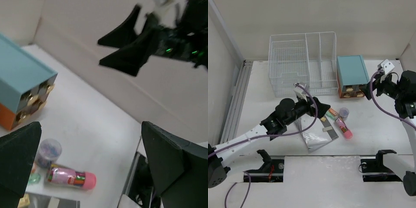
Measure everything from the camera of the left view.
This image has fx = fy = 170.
lateral offset of the small round jar seen at (48, 151) from the gripper fingers? Answer in a sentence.
The lateral shift required before the jaws line up with the small round jar seen at (48, 151) is 4.6 inches to the left.
remaining gripper advance to the teal drawer box seen at (4, 69)? Answer in a sentence.
Along the gripper's pointing direction, the teal drawer box seen at (4, 69) lies ahead of the fingertips by 9.9 inches.
Left or right: where is the teal drawer box seen at (4, 69) relative to the jaws? Answer in a sentence.
For alignment with the teal drawer box seen at (4, 69), the direction of travel is left.
Would a 7 inches advance of the TCP along its approach vector fall short of the small round jar seen at (48, 151)?
no
